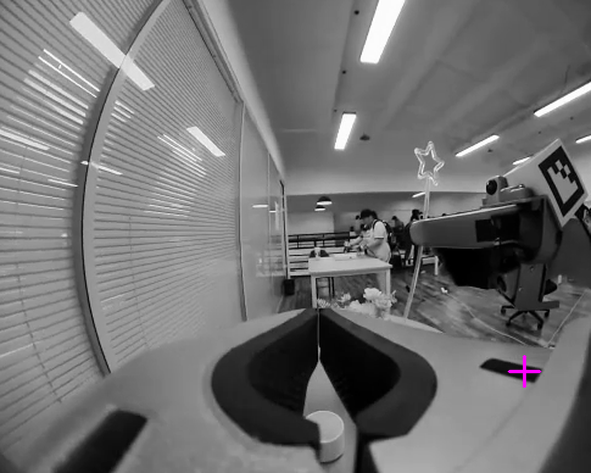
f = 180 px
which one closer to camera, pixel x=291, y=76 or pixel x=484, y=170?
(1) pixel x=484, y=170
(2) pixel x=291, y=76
(2)
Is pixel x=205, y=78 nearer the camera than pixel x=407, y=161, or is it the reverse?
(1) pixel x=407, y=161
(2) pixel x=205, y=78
(2)
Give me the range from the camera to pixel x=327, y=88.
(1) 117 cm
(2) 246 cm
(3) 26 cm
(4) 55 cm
(2)
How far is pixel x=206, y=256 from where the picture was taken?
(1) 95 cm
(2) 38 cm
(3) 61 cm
(1)
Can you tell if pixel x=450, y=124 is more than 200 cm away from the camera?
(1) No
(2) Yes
(2)
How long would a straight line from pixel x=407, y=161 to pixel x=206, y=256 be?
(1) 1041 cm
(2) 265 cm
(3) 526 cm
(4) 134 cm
(3)
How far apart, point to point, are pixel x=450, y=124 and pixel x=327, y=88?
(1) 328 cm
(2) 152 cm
(1)
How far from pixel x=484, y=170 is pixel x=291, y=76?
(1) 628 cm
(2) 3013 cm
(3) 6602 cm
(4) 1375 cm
(1)
